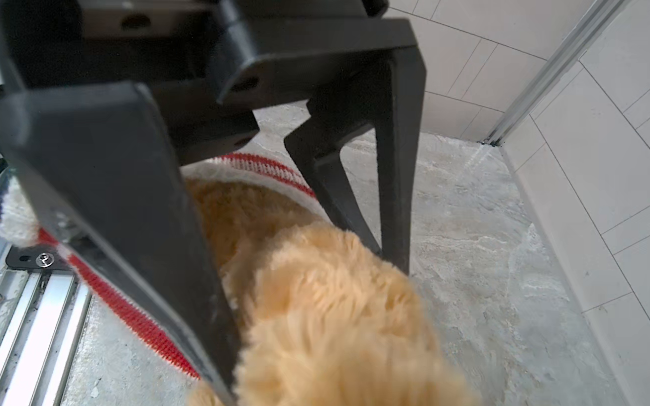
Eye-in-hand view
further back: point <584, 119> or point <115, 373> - point <584, 119>
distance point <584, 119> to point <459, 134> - 24.7 cm
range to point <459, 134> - 81.8 cm
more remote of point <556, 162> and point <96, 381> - point <556, 162>
